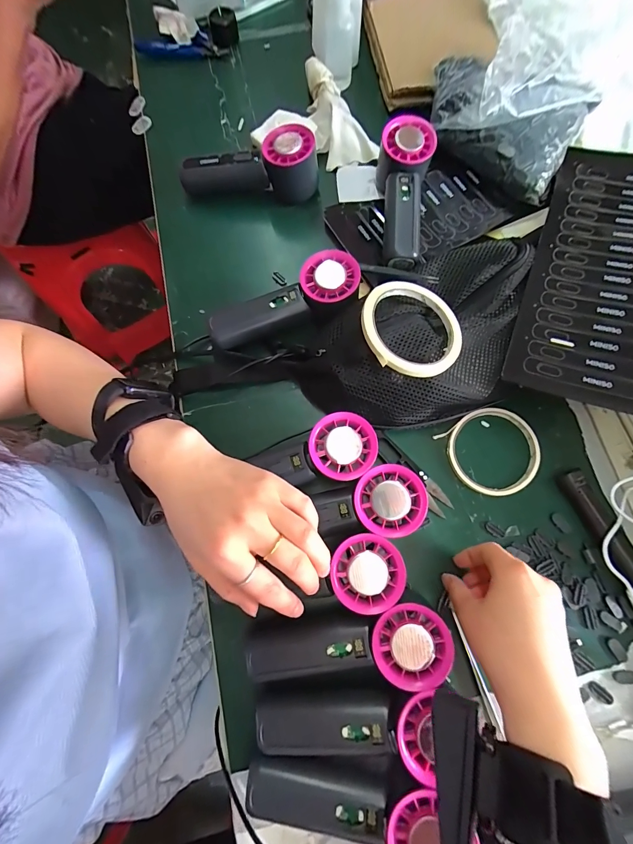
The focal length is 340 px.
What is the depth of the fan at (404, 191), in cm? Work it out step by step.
Edges: (413, 114), (389, 266)
True size ≈ 16.9 cm
Apparent size = √((413 − 389)² + (266 − 114)²) = 154 px
Depth = focal length × true size / apparent size = 340 × 16.9 / 154 = 37.3 cm
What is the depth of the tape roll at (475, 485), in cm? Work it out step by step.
Edges: (471, 412), (517, 493)
True size ≈ 9.2 cm
Apparent size = √((517 − 471)² + (493 − 412)²) = 93 px
Depth = focal length × true size / apparent size = 340 × 9.2 / 93 = 33.6 cm
